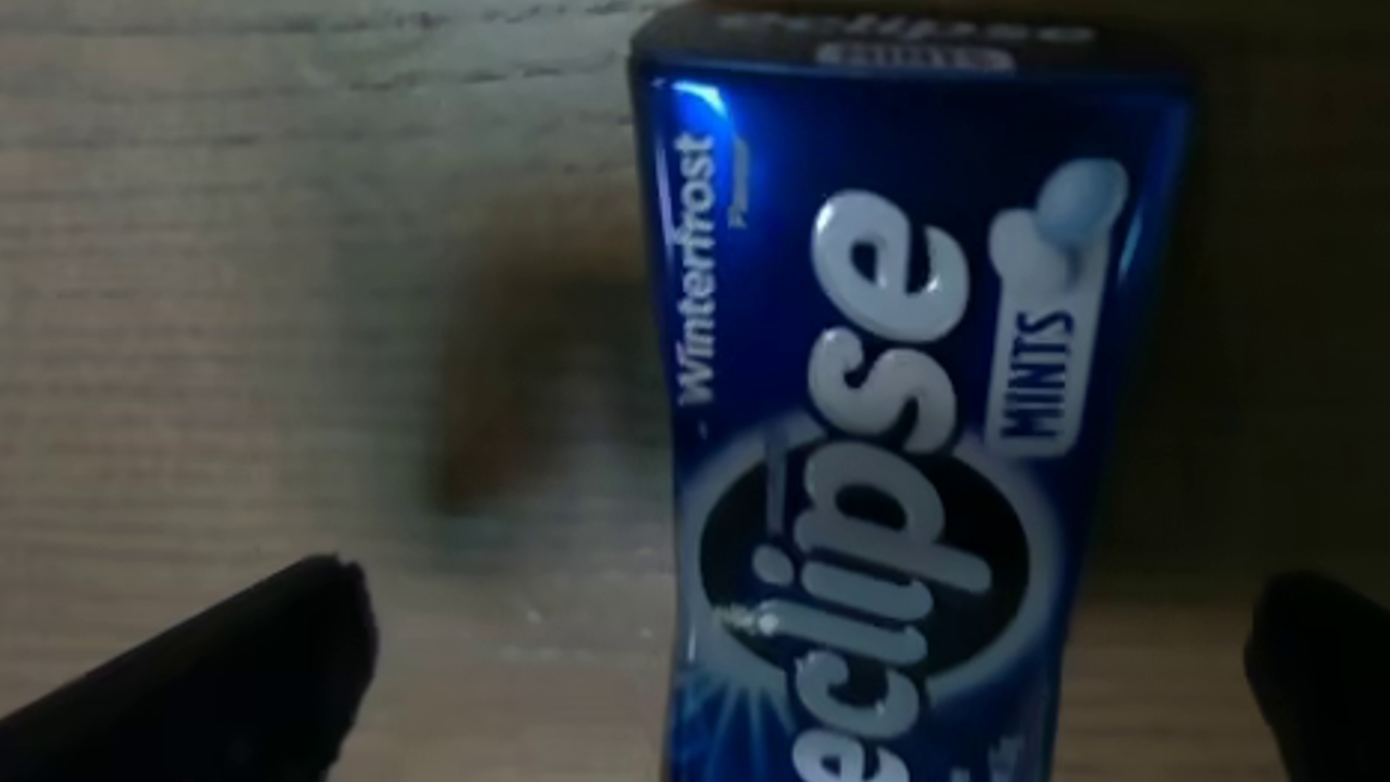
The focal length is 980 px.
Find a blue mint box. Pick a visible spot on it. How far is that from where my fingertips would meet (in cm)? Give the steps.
Where the fingertips would meet: at (823, 566), depth ≈ 9.9 cm
Blue mint box: at (899, 407), depth ≈ 7.1 cm
Ahead = object depth - fingertip depth = 7.1 - 9.9 = -2.8 cm
Right of the fingertips ≈ 0.5 cm
Down from the fingertips ≈ -2.0 cm
Straight-line distance = √(ahead² + right² + down²) = √((-2.8)² + 0.5² + (-2.0)²) = 3.5 cm
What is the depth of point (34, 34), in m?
0.085
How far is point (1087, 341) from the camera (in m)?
0.068
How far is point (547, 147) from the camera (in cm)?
8.8
